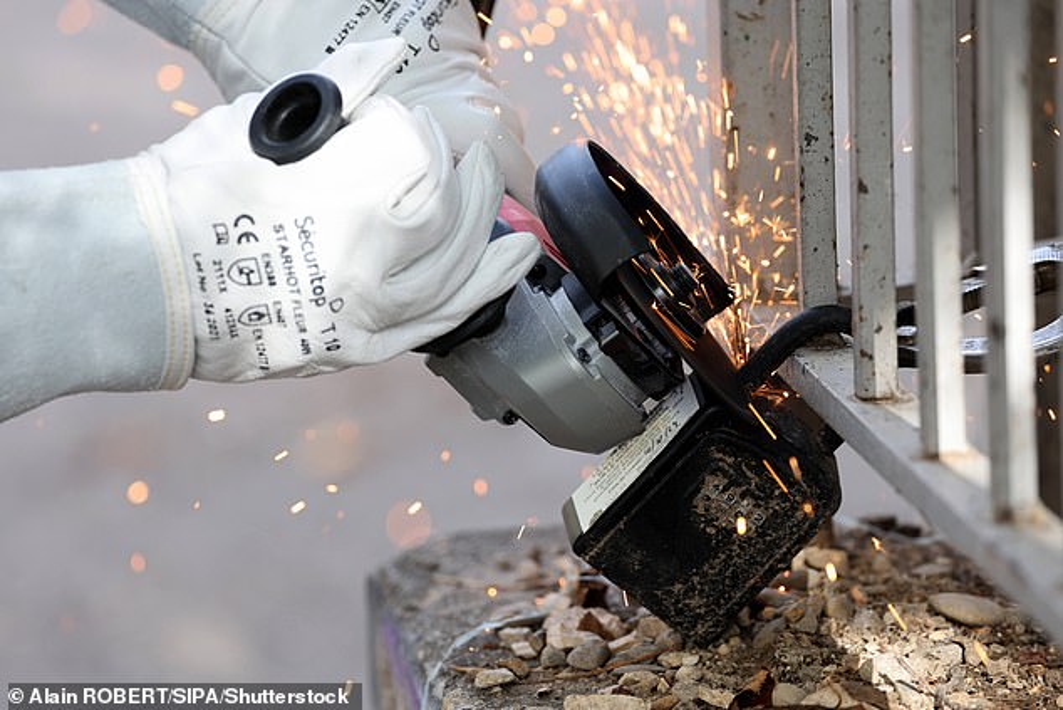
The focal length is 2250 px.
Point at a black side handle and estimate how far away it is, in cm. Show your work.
Location: (295, 118)
Endpoints: (255, 151), (337, 86)
Span in pixels = √((337 − 255)² + (151 − 86)²) = 105 px
Actual span ≈ 3.6 cm
Depth = focal length × actual span / span in pixels = 2250 × 3.6 / 105 = 77.1 cm
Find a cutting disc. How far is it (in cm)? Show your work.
Location: (637, 259)
Endpoints: (554, 158), (748, 413)
Span in pixels = √((748 − 554)² + (413 − 158)²) = 320 px
Actual span ≈ 11.6 cm
Depth = focal length × actual span / span in pixels = 2250 × 11.6 / 320 = 81.6 cm
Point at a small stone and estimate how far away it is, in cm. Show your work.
Location: (968, 608)
Endpoints: (929, 601), (1003, 616)
Span in pixels = √((1003 − 929)² + (616 − 601)²) = 76 px
Actual span ≈ 3.1 cm
Depth = focal length × actual span / span in pixels = 2250 × 3.1 / 76 = 91.8 cm
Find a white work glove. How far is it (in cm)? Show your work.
Location: (334, 234)
Endpoints: (183, 254), (532, 237)
Span in pixels = √((532 − 183)² + (254 − 237)²) = 349 px
Actual span ≈ 11.9 cm
Depth = focal length × actual span / span in pixels = 2250 × 11.9 / 349 = 76.7 cm
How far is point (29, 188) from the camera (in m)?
0.75
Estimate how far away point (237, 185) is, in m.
0.76
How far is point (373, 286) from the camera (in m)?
0.77
